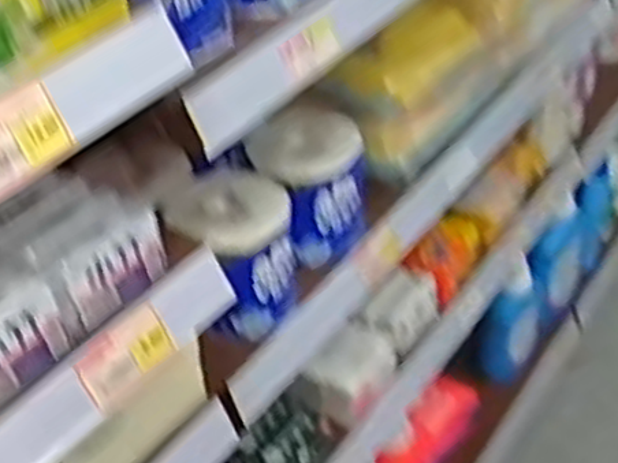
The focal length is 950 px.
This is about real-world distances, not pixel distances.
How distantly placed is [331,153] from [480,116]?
0.955 ft

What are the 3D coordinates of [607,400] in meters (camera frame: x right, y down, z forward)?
(0.498, 0.283, 1.582)

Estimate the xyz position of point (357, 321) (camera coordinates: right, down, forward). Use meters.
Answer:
(0.058, 0.108, 1.140)

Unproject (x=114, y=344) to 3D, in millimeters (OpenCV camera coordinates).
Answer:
(-124, 72, 602)

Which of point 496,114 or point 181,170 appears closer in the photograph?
point 181,170

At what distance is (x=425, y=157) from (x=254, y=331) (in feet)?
0.96

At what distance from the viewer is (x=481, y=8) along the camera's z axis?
1044mm

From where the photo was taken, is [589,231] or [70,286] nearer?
[70,286]

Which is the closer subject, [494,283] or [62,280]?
[62,280]

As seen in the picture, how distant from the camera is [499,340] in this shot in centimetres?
150.2

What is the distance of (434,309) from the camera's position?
3.971 feet

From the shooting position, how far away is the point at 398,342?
1.14m

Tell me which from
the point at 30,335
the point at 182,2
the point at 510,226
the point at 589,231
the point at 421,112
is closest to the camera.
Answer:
the point at 30,335

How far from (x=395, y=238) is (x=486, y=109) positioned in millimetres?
226

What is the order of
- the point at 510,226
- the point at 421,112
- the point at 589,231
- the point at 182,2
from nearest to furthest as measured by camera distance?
the point at 182,2, the point at 421,112, the point at 510,226, the point at 589,231

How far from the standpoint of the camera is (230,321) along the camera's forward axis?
2.670ft

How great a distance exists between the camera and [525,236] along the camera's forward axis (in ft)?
4.73

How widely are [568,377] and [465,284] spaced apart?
43.6cm

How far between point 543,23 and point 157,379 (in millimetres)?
709

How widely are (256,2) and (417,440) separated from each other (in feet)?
2.74

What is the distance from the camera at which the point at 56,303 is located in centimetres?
56.7

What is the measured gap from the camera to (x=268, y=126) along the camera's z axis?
35.18 inches

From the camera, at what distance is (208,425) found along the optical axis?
0.77 metres
